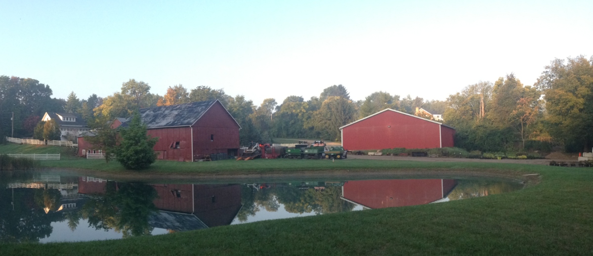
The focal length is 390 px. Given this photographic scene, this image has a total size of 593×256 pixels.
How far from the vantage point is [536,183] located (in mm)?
18875

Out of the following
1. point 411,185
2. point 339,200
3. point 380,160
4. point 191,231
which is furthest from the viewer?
point 380,160

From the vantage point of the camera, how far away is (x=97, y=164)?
3575cm

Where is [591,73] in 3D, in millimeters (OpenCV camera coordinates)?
(31454, -5843, 41156)

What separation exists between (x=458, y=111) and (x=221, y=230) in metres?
66.3

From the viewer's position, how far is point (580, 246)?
7379 mm

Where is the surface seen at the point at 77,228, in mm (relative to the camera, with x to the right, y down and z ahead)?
(-7327, 3345, 12945)

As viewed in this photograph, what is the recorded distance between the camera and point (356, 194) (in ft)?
62.5

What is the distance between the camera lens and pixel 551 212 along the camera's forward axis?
1024 centimetres

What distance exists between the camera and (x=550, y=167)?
23984mm

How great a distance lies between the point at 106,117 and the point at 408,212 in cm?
3104

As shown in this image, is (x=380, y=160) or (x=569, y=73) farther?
(x=569, y=73)

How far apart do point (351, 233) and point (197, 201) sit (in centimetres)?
1122

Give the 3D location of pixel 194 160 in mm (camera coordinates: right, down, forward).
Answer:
(-9914, 3136, 37719)

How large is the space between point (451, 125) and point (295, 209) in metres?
54.3

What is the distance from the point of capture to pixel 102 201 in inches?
724

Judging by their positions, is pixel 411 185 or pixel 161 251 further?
pixel 411 185

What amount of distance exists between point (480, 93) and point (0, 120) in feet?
305

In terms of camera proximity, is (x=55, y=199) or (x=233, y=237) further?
(x=55, y=199)

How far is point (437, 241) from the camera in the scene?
309 inches

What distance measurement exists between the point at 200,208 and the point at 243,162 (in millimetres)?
18063

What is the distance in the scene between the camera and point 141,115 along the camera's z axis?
45.7 meters

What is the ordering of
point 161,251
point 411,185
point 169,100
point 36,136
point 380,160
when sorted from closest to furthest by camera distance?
point 161,251
point 411,185
point 380,160
point 36,136
point 169,100
